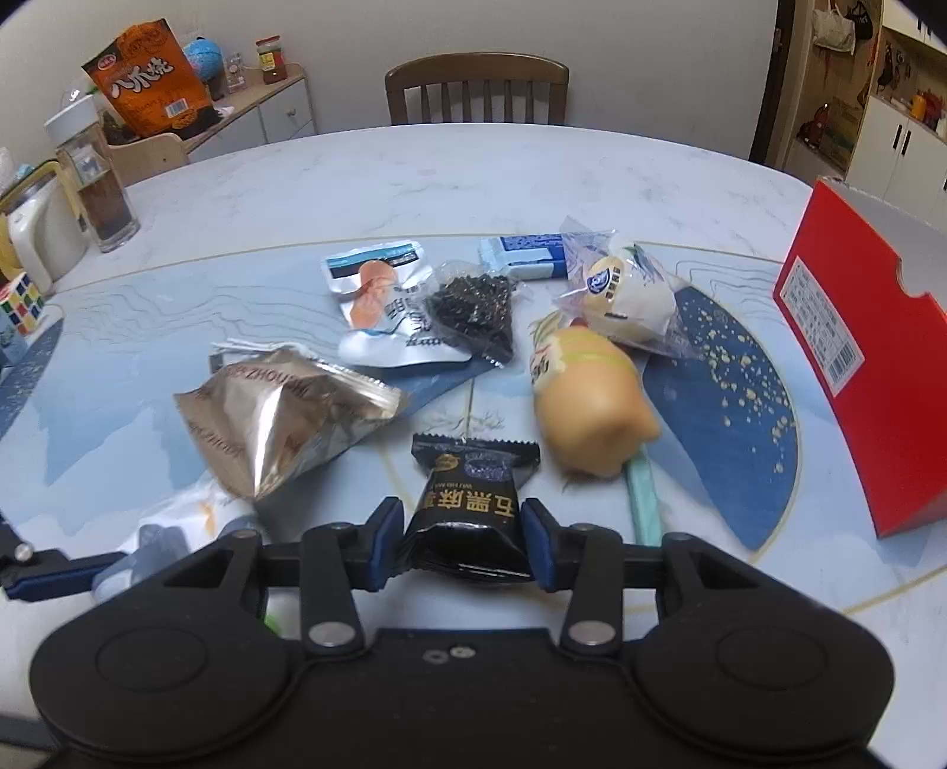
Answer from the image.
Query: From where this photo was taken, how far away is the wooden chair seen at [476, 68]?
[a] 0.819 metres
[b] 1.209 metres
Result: a
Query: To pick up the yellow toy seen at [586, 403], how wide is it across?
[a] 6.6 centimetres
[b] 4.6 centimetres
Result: b
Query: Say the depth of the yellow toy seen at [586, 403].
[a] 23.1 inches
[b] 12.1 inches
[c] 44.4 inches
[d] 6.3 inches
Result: d
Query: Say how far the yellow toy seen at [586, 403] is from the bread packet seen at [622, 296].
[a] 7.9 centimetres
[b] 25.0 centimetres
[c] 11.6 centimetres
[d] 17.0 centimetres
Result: a
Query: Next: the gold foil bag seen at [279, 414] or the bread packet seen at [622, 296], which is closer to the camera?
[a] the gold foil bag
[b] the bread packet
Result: a
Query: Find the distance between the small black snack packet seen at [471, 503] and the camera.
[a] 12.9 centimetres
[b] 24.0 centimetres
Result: a
